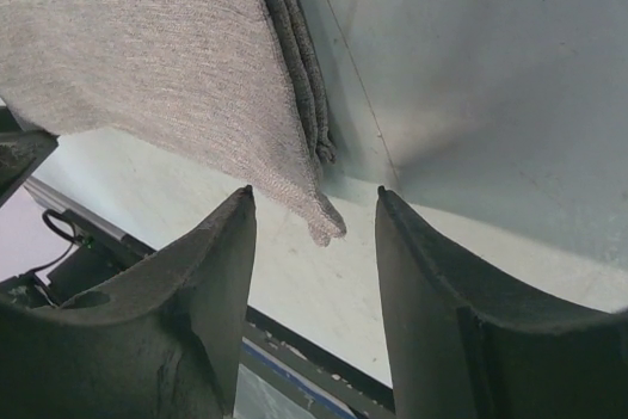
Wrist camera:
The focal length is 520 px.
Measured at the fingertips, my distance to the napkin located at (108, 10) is 11 cm.
